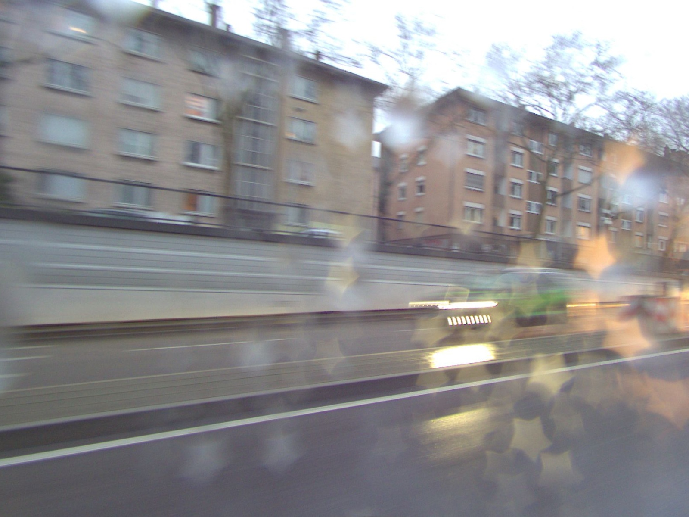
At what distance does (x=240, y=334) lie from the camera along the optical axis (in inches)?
519

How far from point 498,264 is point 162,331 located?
525 inches

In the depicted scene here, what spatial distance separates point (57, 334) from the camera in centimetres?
1101

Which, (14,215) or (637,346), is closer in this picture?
(637,346)

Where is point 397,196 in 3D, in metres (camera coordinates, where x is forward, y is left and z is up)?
(42.30, -5.33, 5.98)

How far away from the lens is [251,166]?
2753cm

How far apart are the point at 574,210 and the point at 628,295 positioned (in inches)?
1447

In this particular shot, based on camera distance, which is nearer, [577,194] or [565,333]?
[565,333]

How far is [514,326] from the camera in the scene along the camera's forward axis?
9.20 metres

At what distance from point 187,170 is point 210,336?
15.8 meters

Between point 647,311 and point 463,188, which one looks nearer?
point 647,311

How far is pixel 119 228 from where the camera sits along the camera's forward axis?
39.1 ft

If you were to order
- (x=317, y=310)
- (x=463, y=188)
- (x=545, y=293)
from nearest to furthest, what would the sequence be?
1. (x=545, y=293)
2. (x=317, y=310)
3. (x=463, y=188)

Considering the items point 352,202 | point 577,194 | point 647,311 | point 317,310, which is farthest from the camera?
point 577,194

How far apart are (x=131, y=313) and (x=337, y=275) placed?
6351 millimetres

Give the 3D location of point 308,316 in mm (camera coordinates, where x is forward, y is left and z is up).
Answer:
(13869, 1170, -1799)

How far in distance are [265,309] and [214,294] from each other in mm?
1669

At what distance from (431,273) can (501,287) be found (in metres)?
7.27

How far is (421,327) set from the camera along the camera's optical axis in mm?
16230

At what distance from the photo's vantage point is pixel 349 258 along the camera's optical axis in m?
15.1

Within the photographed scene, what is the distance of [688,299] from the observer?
934cm

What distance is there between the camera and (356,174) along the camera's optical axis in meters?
30.7

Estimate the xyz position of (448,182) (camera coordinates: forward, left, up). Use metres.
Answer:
(35.07, -8.72, 6.17)
